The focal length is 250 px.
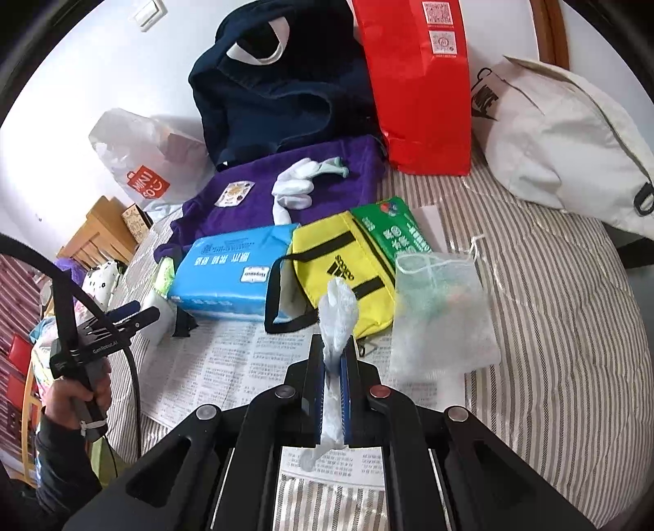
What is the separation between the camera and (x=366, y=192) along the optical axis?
264 millimetres

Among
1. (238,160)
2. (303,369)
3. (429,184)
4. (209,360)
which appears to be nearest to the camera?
(303,369)

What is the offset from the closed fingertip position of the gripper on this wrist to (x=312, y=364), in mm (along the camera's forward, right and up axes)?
(-38, -9, 4)

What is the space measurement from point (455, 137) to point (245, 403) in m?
0.367

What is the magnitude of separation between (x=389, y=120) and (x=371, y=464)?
13.57 inches

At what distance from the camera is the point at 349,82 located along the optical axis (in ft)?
1.060

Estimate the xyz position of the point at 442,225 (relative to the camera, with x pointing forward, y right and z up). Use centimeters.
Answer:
(24.9, 11.9, 5.6)

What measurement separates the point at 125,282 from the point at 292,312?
49.1 centimetres

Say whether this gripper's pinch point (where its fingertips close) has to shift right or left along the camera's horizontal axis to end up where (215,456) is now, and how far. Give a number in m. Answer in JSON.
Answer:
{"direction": "left", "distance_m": 0.032}

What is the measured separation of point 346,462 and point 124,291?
0.549m

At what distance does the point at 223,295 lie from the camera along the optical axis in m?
0.210

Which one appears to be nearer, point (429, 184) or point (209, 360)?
point (209, 360)

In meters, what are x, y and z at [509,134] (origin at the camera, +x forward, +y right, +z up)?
(0.203, 0.207, 0.168)

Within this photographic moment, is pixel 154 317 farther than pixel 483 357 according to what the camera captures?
Yes

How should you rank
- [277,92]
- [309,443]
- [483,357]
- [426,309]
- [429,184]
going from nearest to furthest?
[309,443] → [483,357] → [426,309] → [429,184] → [277,92]

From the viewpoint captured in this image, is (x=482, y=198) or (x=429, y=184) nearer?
(x=482, y=198)

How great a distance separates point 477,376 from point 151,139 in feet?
2.096

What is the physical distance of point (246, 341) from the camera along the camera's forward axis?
24.2 centimetres

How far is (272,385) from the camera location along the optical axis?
204 mm

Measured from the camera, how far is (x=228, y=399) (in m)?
0.205

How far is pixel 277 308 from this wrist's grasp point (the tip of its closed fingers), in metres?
0.075

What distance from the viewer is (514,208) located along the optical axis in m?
0.234

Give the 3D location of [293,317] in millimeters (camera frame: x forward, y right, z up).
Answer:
(213, -33, -34)

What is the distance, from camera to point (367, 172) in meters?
0.288

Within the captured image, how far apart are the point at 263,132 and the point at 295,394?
1.640 ft

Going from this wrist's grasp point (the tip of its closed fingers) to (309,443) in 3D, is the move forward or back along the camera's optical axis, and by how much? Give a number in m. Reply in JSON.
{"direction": "back", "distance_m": 0.068}

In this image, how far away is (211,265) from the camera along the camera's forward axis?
0.766ft
